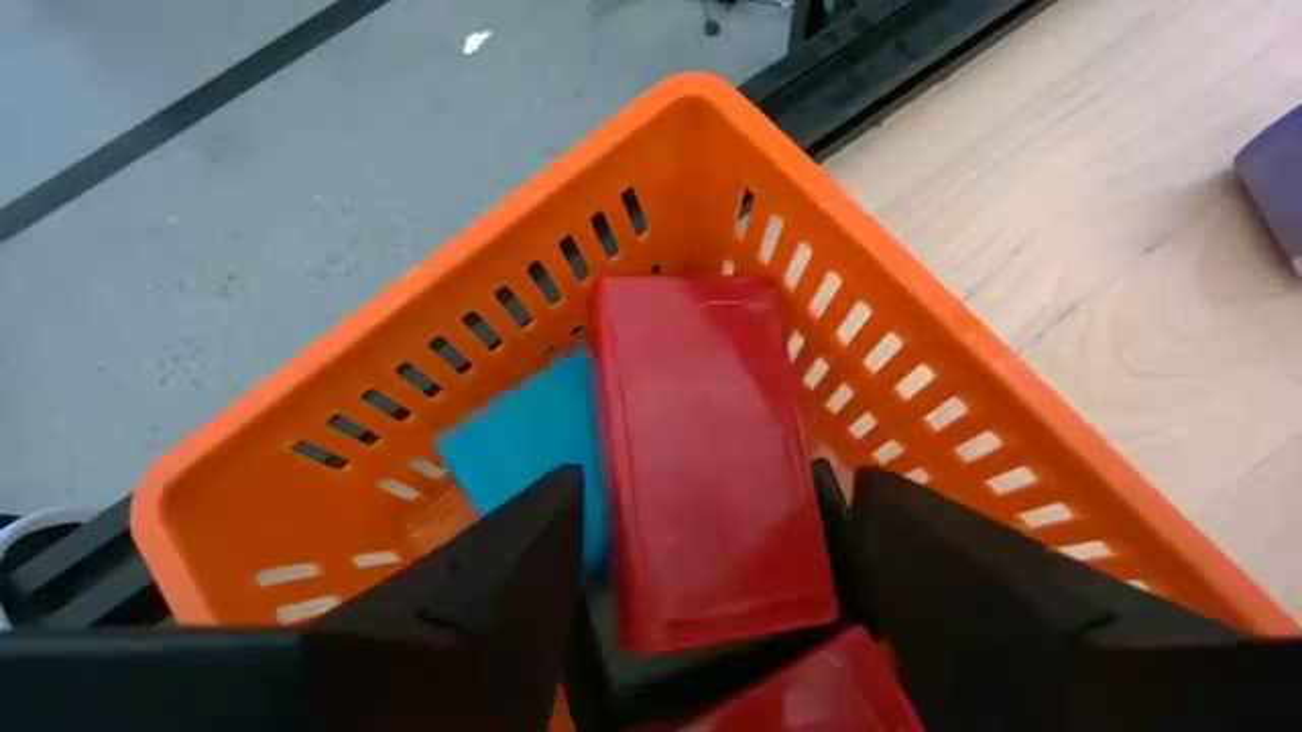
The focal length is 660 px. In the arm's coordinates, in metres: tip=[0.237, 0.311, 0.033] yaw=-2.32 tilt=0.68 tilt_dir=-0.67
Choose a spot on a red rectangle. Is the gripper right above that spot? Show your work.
Red rectangle: at (702, 458)
Going straight down, the gripper lands at: (717, 488)
Gap right in the image ≈ -0.003 m
Gap up in the image ≈ 0.004 m
Image right, in the arm's axes = (cos(yaw), sin(yaw)) = (cos(-2.32), sin(-2.32)) = (-0.681, -0.732)
Image up, in the arm's axes = (-sin(yaw), cos(yaw)) = (0.732, -0.681)
Move = gap right * image right + gap up * image up = -0.003 * (-0.681, -0.732) + 0.004 * (0.732, -0.681) = (0.005, -0.001) m
Target = tip + move = (0.237, 0.311) + (0.005, -0.001) = (0.242, 0.310) m
Length of the move = sqrt(0.005^2 + (-0.001)^2) = 0.005 m
Lined up (within 0.02 m)? 0.005 < 0.02, so yes
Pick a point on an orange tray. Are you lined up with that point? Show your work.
Orange tray: at (369, 409)
Going straight down, the gripper lands at: (717, 488)
Gap right in the image ≈ -0.058 m
Gap up in the image ≈ 0.013 m
Image right, in the arm's axes = (cos(yaw), sin(yaw)) = (cos(-2.32), sin(-2.32)) = (-0.681, -0.732)
Image up, in the arm's axes = (-sin(yaw), cos(yaw)) = (0.732, -0.681)
Move = gap right * image right + gap up * image up = -0.058 * (-0.681, -0.732) + 0.013 * (0.732, -0.681) = (0.049, 0.034) m
Target = tip + move = (0.237, 0.311) + (0.049, 0.034) = (0.286, 0.345) m
Length of the move = sqrt(0.049^2 + 0.034^2) = 0.060 m
Lined up (within 0.02 m)? 0.060 >= 0.02, so no
